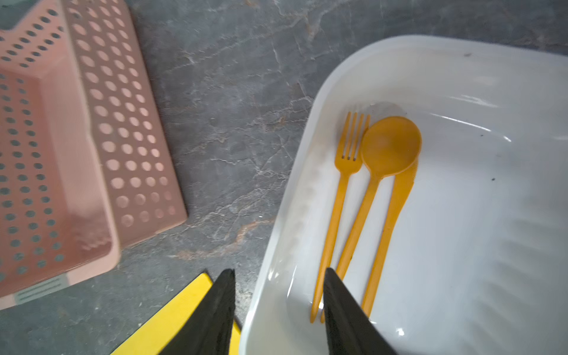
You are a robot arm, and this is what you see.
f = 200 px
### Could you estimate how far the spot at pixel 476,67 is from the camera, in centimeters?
10.5 centimeters

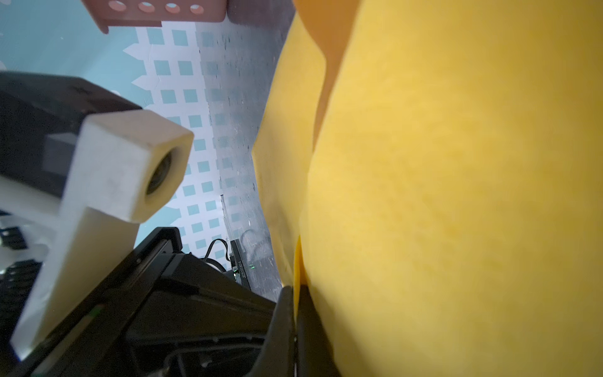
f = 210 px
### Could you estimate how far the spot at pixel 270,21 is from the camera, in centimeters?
9.3 centimeters

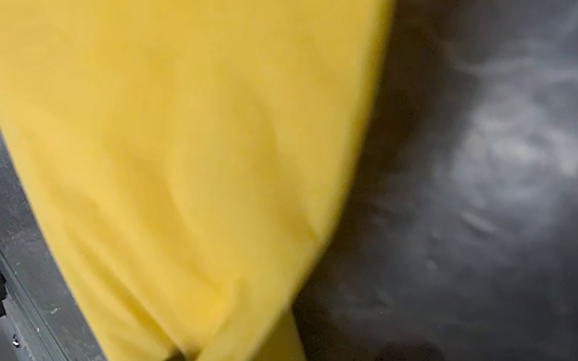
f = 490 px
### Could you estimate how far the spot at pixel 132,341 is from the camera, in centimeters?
9.9 centimeters

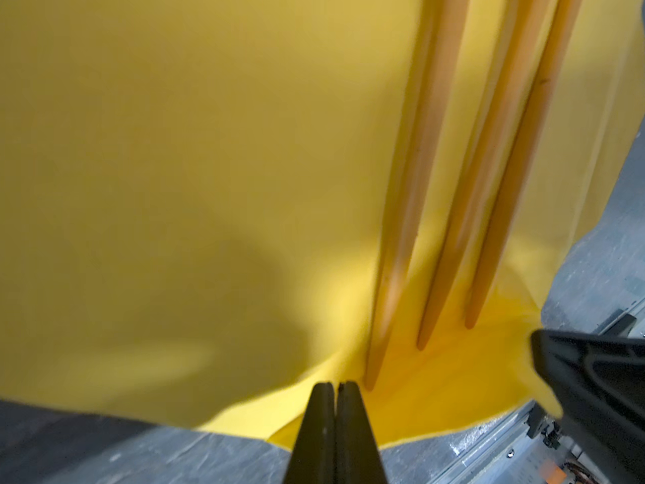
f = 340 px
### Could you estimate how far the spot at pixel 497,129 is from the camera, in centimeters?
10.0 centimeters

